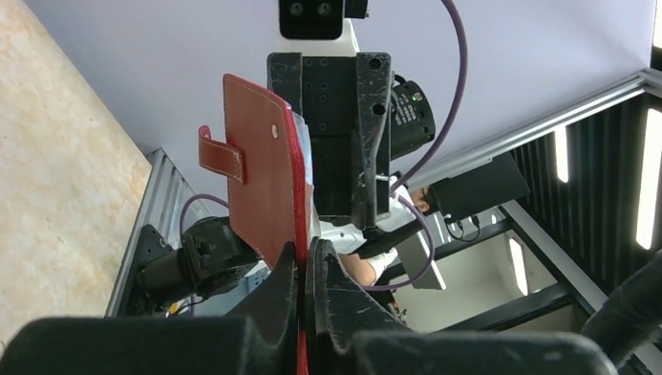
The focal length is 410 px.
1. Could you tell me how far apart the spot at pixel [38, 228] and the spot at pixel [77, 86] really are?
10.6 inches
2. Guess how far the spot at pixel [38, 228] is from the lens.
15.5 inches
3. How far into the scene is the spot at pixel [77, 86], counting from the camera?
22.6 inches
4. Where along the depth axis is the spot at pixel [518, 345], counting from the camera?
1.4 inches
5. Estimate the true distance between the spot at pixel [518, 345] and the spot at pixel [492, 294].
198.2 inches
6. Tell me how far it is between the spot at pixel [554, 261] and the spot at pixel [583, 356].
193.5 inches
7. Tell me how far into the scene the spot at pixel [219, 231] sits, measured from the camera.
19.1 inches
